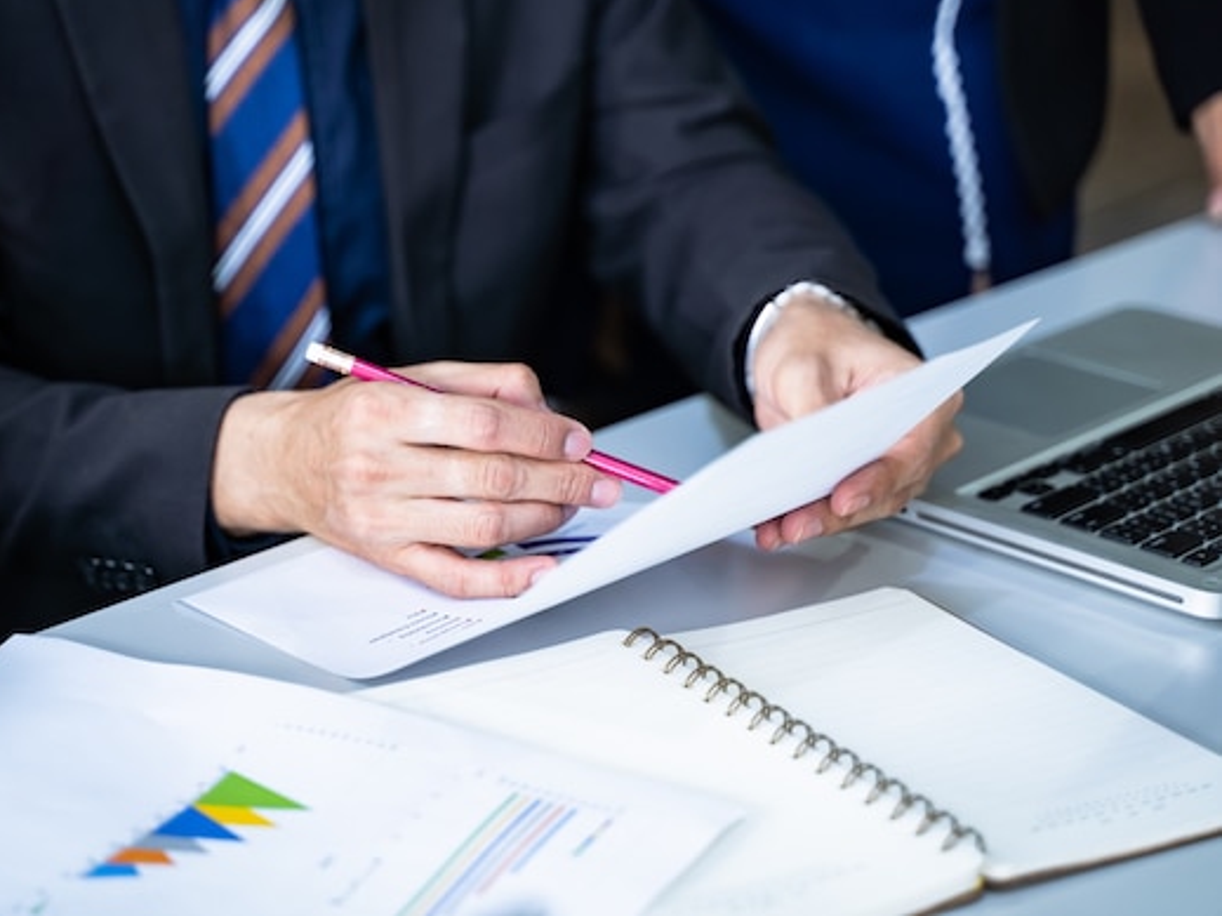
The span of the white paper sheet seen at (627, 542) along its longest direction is 32 cm.
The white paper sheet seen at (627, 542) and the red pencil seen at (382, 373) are 17 cm apart.
